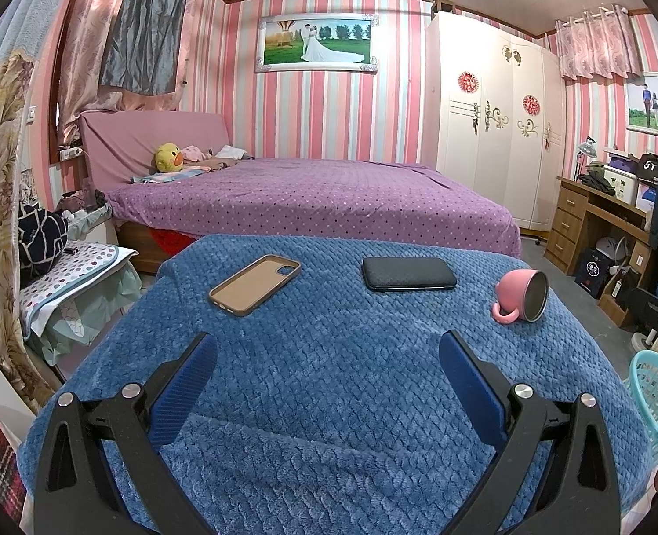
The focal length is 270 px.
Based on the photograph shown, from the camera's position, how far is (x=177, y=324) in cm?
30.8

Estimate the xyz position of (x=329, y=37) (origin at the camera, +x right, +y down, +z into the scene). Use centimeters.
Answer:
(1.7, -246.5, 215.2)

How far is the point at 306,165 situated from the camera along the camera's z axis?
2.065m

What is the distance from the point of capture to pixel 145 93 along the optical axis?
4.147 ft

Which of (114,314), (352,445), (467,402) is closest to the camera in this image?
(467,402)

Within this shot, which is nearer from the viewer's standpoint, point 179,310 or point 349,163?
point 179,310

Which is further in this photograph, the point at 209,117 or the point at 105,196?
the point at 209,117

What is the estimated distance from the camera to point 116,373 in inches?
8.39

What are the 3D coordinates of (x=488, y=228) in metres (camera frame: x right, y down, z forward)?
(0.671, -0.159, 0.998)

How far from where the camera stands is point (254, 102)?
8.392 ft

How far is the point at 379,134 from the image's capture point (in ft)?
8.659

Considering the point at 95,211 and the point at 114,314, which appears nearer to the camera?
the point at 114,314

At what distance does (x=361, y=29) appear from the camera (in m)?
2.077

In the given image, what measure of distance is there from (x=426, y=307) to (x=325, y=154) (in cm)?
274.3

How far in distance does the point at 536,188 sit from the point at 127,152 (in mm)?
3540

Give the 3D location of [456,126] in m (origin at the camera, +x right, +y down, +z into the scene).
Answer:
(1.145, -1.242, 1.991)

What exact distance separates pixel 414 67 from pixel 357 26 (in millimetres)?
780

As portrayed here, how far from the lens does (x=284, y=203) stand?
1.053m

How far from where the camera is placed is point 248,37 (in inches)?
85.34

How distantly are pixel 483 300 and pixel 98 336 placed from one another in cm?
87.4

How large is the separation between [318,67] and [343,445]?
3.132 metres

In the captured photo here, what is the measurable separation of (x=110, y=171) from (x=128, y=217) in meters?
0.423

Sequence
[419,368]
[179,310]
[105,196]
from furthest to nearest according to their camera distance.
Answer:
[105,196], [179,310], [419,368]
